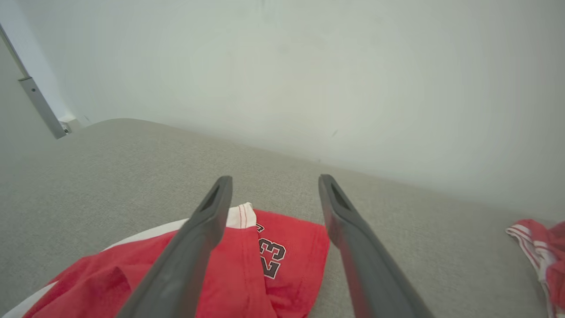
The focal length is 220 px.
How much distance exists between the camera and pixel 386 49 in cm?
37.6

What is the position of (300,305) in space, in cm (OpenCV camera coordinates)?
(1.6, 13.1, 19.1)

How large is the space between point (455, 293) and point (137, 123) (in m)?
0.64

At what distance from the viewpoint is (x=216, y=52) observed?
0.50 meters

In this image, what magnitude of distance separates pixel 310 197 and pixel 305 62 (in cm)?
28.0

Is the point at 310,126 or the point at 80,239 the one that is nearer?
the point at 80,239

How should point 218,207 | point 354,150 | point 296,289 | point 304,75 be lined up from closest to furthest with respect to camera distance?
point 218,207
point 296,289
point 304,75
point 354,150

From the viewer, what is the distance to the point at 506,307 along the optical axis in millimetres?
200

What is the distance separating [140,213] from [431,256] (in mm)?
354

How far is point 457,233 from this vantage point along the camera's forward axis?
0.28 m

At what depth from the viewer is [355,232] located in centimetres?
7.6

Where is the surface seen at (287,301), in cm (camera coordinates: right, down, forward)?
(0.4, 12.9, 19.3)

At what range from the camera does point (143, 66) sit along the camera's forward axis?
23.85 inches

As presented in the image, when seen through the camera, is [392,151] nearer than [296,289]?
No

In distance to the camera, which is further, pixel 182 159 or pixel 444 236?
pixel 182 159

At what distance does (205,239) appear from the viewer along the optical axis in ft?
0.26

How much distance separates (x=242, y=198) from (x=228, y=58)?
35.1cm

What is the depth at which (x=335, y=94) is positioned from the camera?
45.1 cm

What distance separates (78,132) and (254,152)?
0.41 m

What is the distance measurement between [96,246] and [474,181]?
64.3cm

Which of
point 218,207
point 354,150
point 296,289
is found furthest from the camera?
point 354,150

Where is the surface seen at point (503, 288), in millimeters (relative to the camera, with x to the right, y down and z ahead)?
(233, 138, 216)

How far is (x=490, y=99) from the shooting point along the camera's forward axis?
1.177 feet
